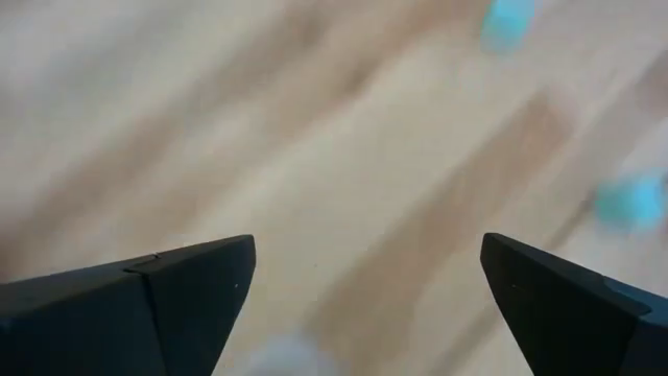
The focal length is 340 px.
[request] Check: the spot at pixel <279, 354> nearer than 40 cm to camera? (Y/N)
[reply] Y
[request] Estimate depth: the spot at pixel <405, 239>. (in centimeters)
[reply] I'd estimate 24.0 cm.
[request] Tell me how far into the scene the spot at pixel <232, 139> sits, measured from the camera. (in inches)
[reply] It's about 8.8 in away.
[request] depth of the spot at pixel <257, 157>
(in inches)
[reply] I'd say 8.9 in.
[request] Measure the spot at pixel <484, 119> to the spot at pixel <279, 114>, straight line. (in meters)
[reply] About 0.155 m apart.
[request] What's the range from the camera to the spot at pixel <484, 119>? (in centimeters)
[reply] About 25.8 cm.
